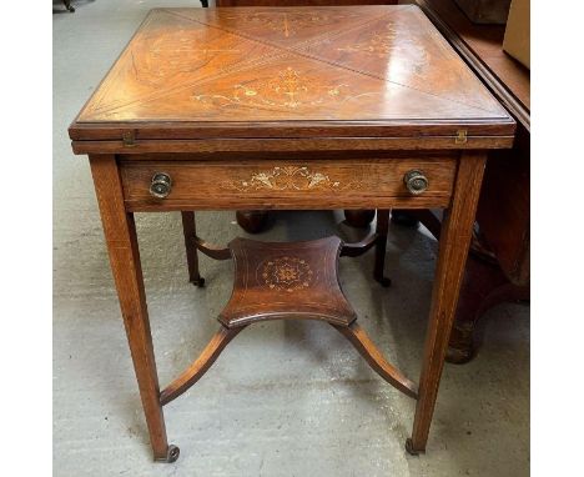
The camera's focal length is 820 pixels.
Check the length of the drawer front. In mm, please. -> 427
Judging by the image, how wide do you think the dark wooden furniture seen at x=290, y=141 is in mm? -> 577
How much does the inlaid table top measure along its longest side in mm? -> 516
